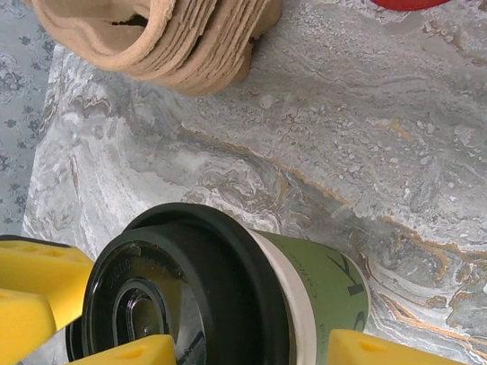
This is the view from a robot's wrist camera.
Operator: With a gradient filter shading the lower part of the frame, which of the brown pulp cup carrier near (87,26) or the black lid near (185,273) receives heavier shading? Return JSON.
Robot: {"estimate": "the black lid"}
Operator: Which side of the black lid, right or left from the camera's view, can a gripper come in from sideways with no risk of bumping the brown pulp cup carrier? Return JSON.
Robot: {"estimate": "right"}
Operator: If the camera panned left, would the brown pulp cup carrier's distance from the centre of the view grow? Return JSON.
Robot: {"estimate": "no"}
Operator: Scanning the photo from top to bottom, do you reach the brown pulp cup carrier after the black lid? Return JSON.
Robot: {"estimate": "no"}
